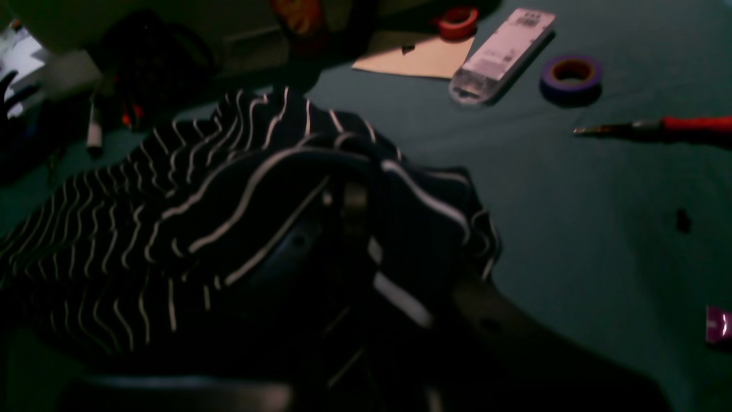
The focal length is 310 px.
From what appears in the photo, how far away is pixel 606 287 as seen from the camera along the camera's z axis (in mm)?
221

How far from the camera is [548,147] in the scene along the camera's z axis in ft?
0.933

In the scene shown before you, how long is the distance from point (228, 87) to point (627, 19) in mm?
488

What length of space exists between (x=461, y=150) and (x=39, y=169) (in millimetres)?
583

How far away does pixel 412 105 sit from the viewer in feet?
1.133

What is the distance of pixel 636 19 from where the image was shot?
0.335m

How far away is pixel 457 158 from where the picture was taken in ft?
0.981

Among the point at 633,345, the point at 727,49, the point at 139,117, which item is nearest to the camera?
the point at 633,345

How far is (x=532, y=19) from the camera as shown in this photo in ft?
1.135

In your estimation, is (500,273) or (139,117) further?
(139,117)

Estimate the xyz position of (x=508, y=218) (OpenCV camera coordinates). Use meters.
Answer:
(0.118, 0.010, 0.261)

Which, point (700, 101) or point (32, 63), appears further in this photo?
point (32, 63)

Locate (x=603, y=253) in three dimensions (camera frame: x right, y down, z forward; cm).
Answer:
(17.6, 3.5, 23.2)

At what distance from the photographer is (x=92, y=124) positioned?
44.6 cm

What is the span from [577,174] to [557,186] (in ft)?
0.069

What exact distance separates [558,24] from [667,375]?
35.7 cm

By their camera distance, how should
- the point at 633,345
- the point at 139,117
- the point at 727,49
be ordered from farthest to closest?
the point at 139,117
the point at 727,49
the point at 633,345

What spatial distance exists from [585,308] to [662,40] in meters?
0.298

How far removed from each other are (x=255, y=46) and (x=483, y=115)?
353mm

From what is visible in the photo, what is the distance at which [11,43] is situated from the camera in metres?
0.647

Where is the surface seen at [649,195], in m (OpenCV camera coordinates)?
(0.223, -0.009, 0.245)

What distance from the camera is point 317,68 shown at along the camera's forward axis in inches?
16.22
